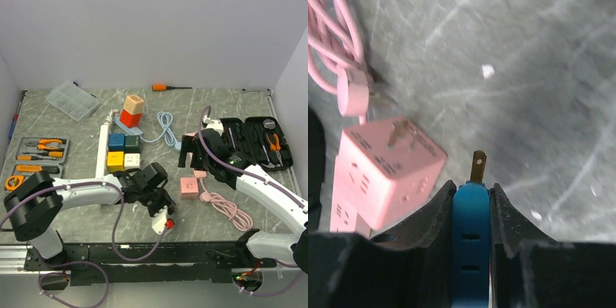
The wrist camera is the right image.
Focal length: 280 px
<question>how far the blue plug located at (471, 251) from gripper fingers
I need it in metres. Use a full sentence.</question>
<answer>The gap from the gripper tips to the blue plug located at (471, 251) is around 0.048 metres.</answer>
